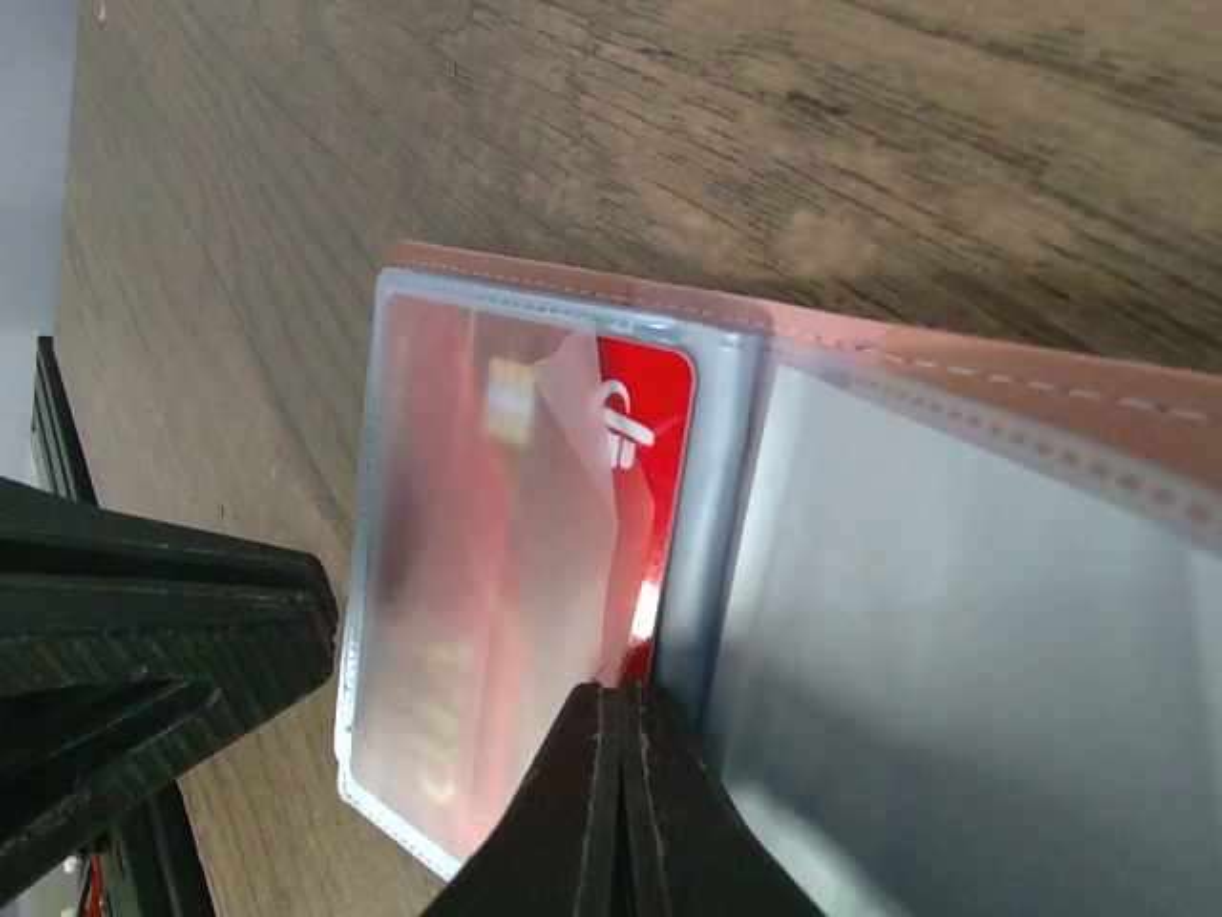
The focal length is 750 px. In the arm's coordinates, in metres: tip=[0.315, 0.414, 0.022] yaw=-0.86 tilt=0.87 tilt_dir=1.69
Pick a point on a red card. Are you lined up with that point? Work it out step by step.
Red card: pixel (642, 440)
Going straight down, the gripper lands at: (660, 713)
Offset right in the picture ≈ 0.006 m (measured in the arm's xy plane; from this camera angle, the point appears left of the landing spot)
Offset up in the picture ≈ 0.037 m
Picture right, in the arm's axes = (cos(yaw), sin(yaw)) = (cos(-0.86), sin(-0.86)) = (0.652, -0.758)
Picture up, in the arm's axes = (-sin(yaw), cos(yaw)) = (0.758, 0.652)
Move = offset right × picture right + offset up × picture up = 0.006 × (0.652, -0.758) + 0.037 × (0.758, 0.652) = (0.032, 0.020) m
New position = tip + move = (0.315, 0.414) + (0.032, 0.020) = (0.347, 0.434) m
Distance to move = √(0.032² + 0.020²) = 0.038 m
Lined up (within 0.02 m)? 0.038 ≥ 0.02, so no
